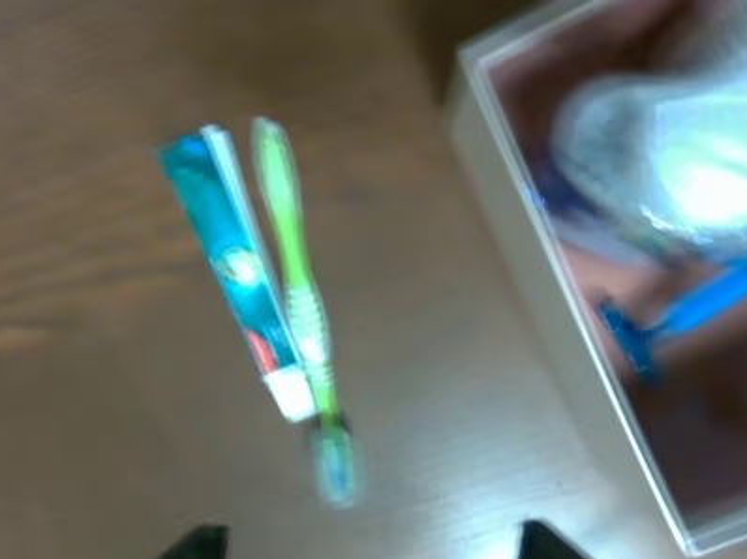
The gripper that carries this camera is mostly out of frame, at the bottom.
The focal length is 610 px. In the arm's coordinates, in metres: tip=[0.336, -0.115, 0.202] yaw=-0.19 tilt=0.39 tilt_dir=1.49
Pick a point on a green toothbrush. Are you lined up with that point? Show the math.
Green toothbrush: pixel (338, 471)
Where the gripper would land: (373, 376)
Gap right in the image ≈ -0.018 m
Gap up in the image ≈ -0.050 m
Image right, in the arm's axes = (cos(yaw), sin(yaw)) = (cos(-0.19), sin(-0.19)) = (0.982, -0.189)
Image up, in the arm's axes = (-sin(yaw), cos(yaw)) = (0.189, 0.982)
Move = gap right × image right + gap up × image up = -0.018 × (0.982, -0.189) + (-0.050) × (0.189, 0.982) = (-0.027, -0.046) m
New position = tip + move = (0.336, -0.115) + (-0.027, -0.046) = (0.309, -0.161) m
Length of the move = √((-0.027)² + (-0.046)²) = 0.053 m
Lined up (within 0.02 m)? 0.053 ≥ 0.02, so no
